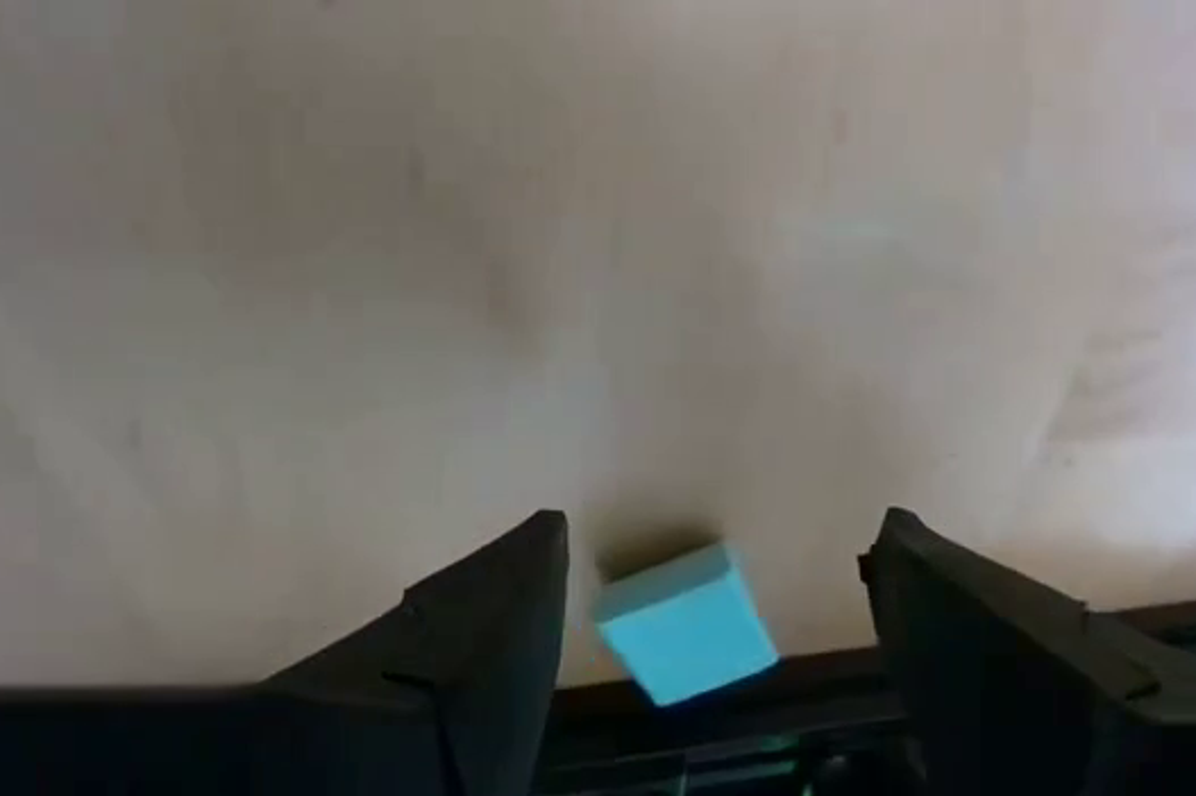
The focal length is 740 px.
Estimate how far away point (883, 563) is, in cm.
10.0
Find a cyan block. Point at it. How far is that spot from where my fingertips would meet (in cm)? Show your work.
Where the fingertips would meet: at (729, 537), depth: about 10.9 cm
Cyan block: at (677, 615), depth: about 15.2 cm
Forward = object depth - fingertip depth = 15.2 - 10.9 = 4.3 cm
Right of the fingertips: about -0.6 cm
Down from the fingertips: about 2.4 cm
Distance = sqrt(forward^2 + right^2 + down^2) = sqrt(4.3^2 + (-0.6)^2 + 2.4^2) = 5.0 cm
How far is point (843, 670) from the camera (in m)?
0.187
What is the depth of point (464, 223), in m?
0.107
